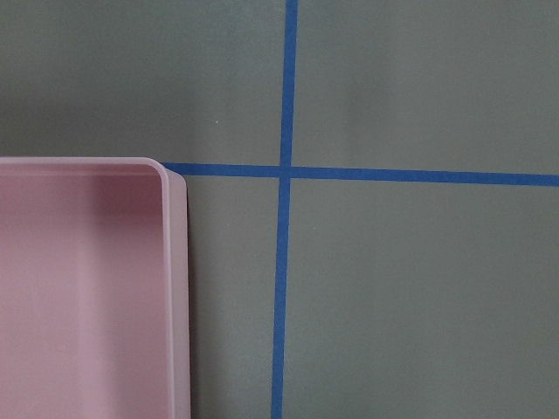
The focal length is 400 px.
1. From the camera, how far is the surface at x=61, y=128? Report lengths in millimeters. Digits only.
344
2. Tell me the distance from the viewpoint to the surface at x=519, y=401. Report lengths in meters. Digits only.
0.381
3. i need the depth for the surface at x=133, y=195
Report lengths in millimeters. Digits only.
348
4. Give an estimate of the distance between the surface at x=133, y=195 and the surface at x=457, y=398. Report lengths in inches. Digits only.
13.8
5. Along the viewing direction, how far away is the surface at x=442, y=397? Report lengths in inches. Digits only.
14.9
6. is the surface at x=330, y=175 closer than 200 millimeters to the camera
No.
